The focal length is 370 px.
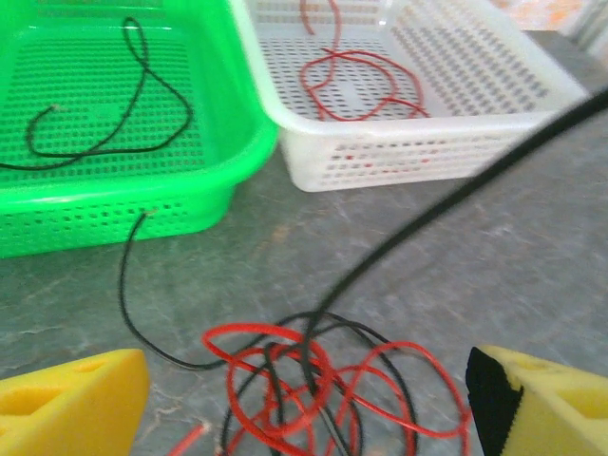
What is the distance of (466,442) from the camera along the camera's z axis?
0.233 metres

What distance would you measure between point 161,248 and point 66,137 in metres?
0.151

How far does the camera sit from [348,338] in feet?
0.862

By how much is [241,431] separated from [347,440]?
64 mm

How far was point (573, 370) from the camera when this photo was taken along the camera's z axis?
0.076m

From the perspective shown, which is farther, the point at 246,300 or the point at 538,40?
the point at 538,40

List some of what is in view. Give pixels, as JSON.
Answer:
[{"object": "tangled cables", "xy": [310, 366]}]

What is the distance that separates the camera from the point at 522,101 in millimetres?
337

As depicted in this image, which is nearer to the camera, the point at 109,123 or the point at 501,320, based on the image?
the point at 501,320

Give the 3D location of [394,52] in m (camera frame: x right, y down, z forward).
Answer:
(0.126, -0.232, 0.489)

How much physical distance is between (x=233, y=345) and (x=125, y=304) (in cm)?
7.9

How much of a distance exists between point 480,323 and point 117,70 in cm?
42.2

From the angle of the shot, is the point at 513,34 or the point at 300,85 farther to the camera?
the point at 300,85

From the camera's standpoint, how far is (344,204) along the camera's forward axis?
33.4 cm

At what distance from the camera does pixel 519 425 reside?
7.1 cm

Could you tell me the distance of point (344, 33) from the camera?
50.2cm

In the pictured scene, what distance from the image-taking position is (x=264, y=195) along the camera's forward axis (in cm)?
32.8

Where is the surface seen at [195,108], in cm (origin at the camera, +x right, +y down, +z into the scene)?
(-10.5, -12.1, 37.5)
